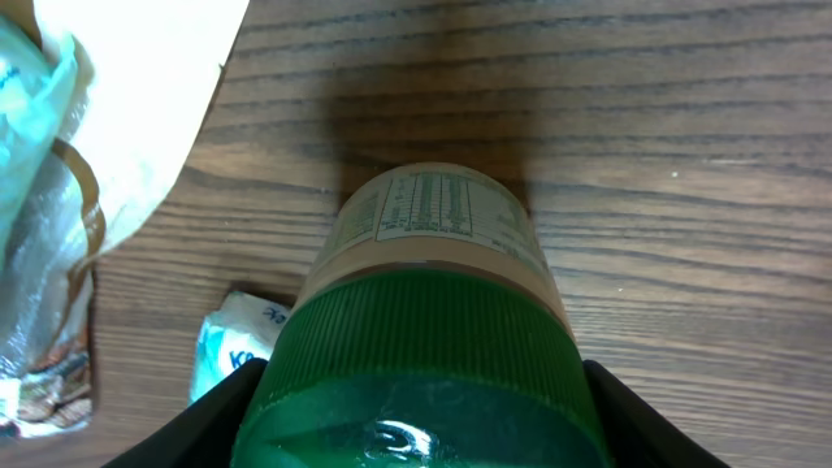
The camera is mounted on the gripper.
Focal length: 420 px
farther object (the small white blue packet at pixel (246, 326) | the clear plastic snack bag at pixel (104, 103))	small white blue packet
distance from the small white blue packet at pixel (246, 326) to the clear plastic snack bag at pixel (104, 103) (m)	0.08
